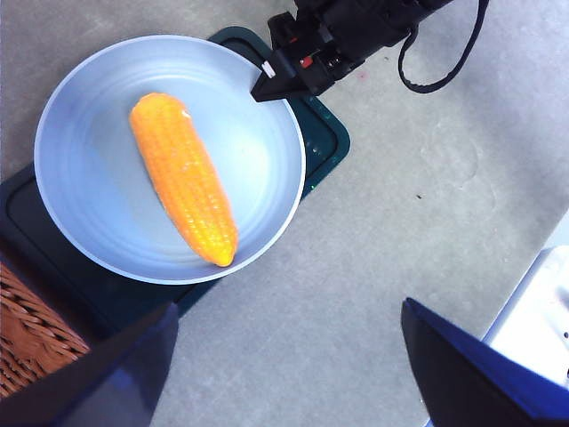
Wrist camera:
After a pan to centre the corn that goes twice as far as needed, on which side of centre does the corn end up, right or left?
right
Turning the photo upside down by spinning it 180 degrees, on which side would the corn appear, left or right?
right
